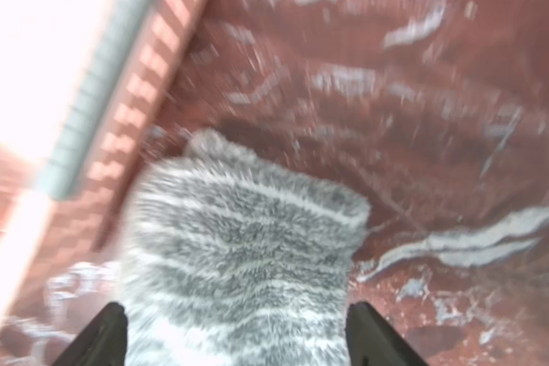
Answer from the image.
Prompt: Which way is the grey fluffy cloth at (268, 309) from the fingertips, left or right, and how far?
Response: 0.016 metres right

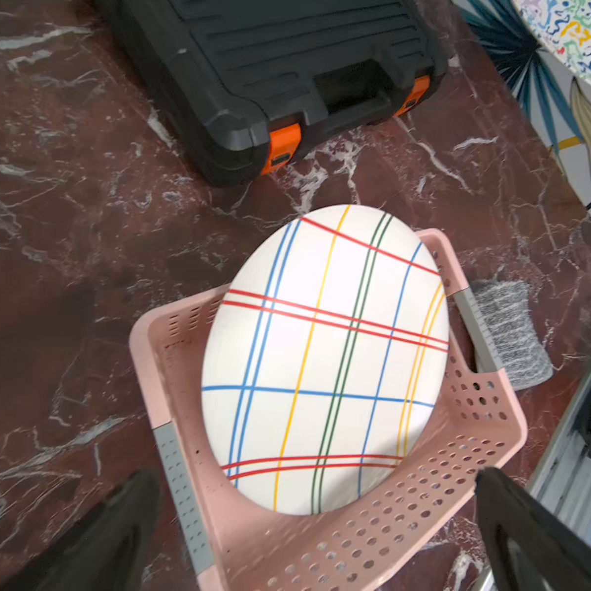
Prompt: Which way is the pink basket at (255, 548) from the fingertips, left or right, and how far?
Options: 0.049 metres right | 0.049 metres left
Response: 0.049 metres left

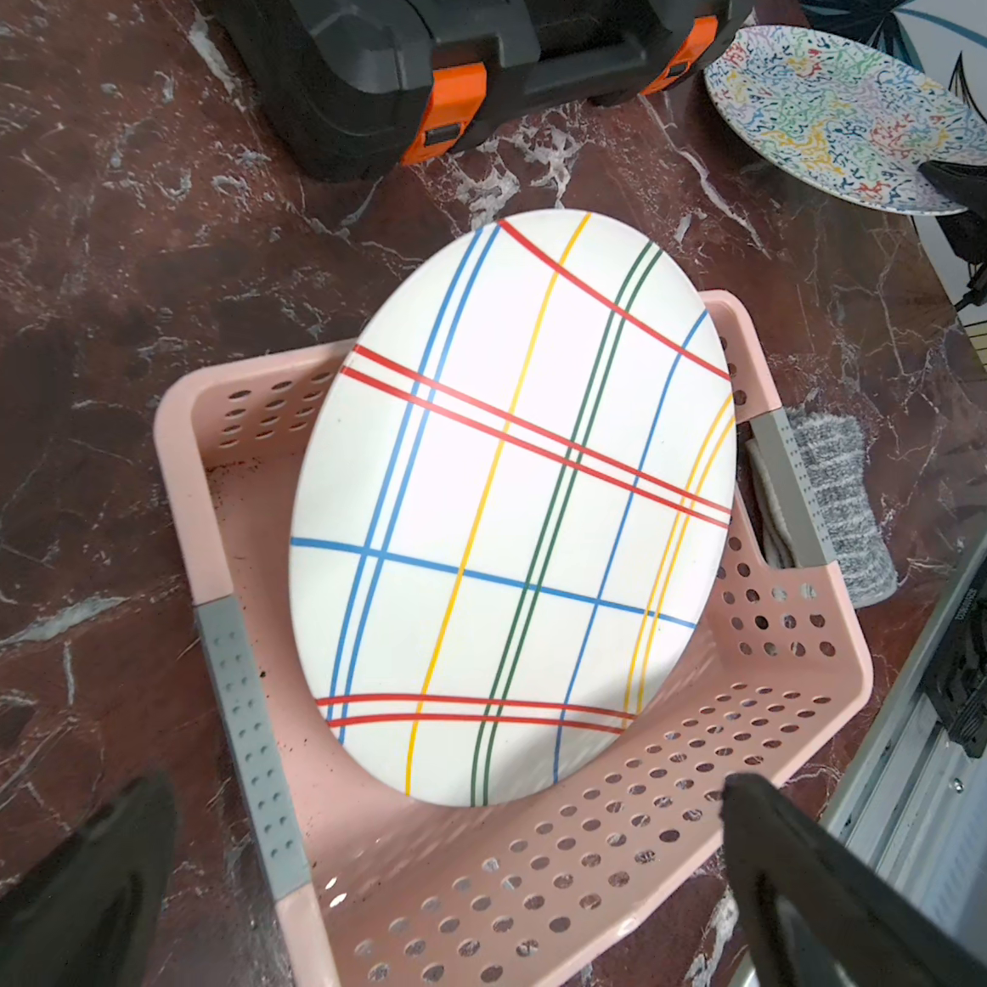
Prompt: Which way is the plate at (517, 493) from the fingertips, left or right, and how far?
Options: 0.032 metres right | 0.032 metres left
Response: 0.032 metres right

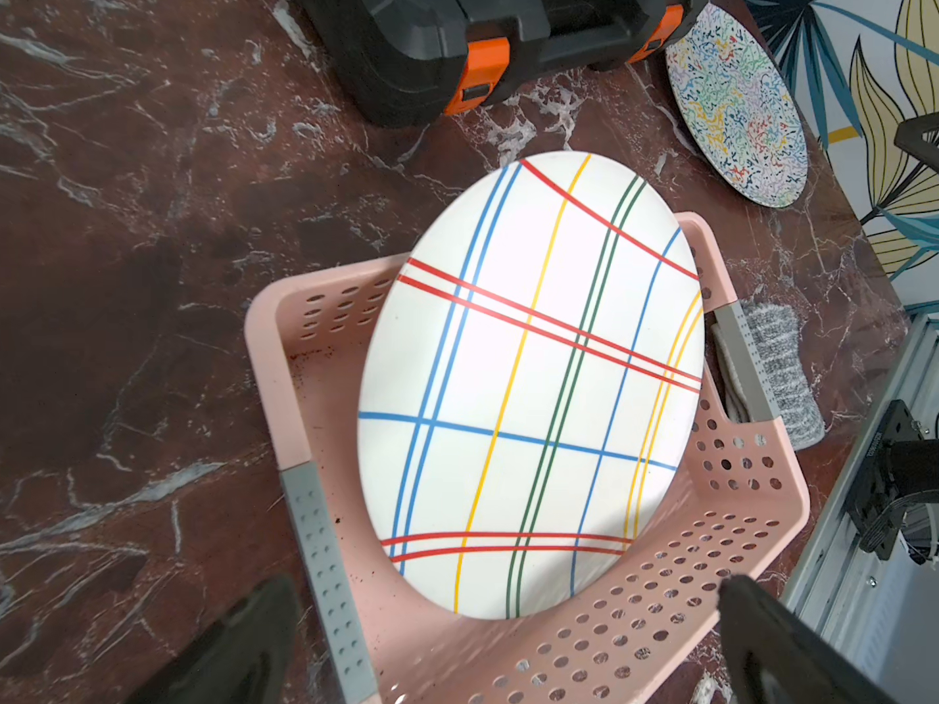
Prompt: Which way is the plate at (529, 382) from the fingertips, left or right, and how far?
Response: 0.014 metres right

